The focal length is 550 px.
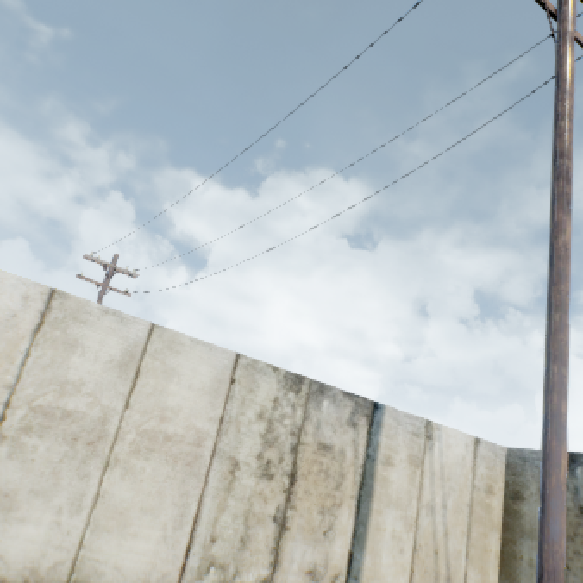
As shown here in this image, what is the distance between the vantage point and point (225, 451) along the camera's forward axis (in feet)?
23.4

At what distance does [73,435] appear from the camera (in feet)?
20.3

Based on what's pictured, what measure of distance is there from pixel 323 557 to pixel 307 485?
0.97m

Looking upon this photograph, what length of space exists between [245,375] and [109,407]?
179 cm

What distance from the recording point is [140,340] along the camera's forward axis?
266 inches

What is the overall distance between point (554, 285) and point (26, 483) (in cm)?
571

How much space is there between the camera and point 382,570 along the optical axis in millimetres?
8186

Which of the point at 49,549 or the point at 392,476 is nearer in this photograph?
the point at 49,549

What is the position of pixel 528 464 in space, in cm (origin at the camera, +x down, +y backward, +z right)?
(302, -971, 417)

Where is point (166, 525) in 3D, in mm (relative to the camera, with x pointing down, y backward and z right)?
(2676, -6599, -1425)

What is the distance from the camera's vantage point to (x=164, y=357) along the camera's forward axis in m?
6.89

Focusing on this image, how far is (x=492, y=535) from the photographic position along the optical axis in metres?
9.59

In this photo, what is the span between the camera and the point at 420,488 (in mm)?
8845

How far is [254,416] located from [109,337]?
2164 millimetres

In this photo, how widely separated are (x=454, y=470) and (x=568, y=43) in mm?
6686

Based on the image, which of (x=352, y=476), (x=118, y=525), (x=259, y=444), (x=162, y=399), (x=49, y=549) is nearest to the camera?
(x=49, y=549)

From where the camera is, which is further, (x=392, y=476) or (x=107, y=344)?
(x=392, y=476)

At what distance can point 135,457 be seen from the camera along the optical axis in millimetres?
6520

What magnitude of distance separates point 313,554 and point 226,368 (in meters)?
2.76

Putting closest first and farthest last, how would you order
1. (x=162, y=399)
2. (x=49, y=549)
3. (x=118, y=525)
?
(x=49, y=549) < (x=118, y=525) < (x=162, y=399)

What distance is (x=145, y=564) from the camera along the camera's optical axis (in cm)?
641

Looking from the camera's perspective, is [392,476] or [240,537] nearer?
[240,537]

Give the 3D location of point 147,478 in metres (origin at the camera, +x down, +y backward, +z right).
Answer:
(2.14, -6.56, -1.64)
